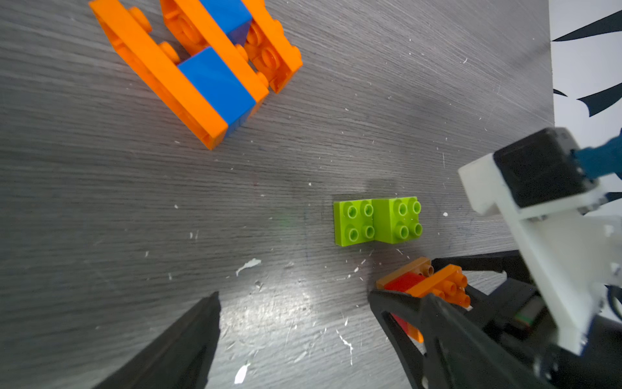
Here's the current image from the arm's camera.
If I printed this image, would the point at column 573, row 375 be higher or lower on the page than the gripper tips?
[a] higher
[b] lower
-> b
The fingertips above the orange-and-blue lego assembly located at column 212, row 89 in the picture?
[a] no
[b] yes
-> a
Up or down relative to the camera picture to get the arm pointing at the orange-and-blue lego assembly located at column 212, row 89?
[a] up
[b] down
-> a
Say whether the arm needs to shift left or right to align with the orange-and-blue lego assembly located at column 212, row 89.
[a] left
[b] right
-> a
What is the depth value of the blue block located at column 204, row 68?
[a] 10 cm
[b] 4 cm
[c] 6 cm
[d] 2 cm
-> a
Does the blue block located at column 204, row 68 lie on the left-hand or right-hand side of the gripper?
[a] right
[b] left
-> b
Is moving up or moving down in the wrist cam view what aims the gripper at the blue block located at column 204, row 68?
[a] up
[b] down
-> a
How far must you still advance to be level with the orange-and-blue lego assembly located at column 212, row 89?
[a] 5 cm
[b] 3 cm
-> a
